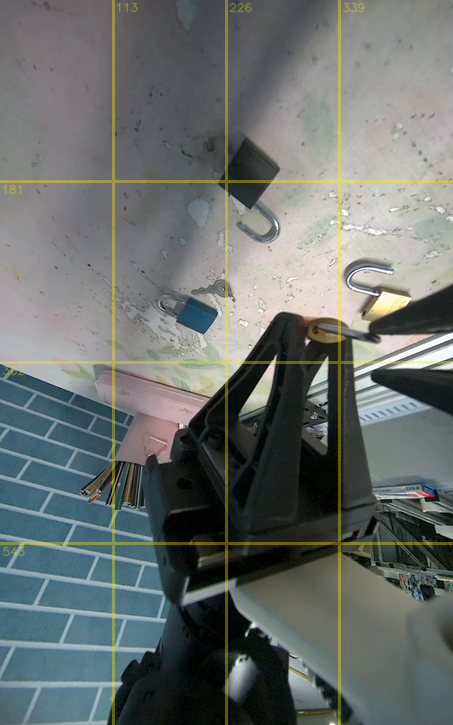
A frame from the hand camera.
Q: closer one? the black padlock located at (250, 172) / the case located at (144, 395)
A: the black padlock
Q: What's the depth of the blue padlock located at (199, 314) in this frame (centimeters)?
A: approximately 28.7 centimeters
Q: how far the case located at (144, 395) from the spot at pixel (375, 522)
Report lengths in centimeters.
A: approximately 37.1 centimeters
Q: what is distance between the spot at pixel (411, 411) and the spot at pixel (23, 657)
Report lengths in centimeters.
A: approximately 67.7 centimeters
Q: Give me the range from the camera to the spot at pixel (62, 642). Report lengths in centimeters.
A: approximately 42.7 centimeters
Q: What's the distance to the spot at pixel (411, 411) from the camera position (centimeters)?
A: approximately 38.4 centimeters
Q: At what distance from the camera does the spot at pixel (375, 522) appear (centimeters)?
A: approximately 12.6 centimeters
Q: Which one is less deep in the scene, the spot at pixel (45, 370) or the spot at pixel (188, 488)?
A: the spot at pixel (188, 488)
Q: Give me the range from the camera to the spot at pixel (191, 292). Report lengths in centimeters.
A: approximately 28.1 centimeters
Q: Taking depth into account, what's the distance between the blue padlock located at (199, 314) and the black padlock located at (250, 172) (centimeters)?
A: approximately 14.5 centimeters
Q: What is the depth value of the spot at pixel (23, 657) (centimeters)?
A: approximately 39.9 centimeters
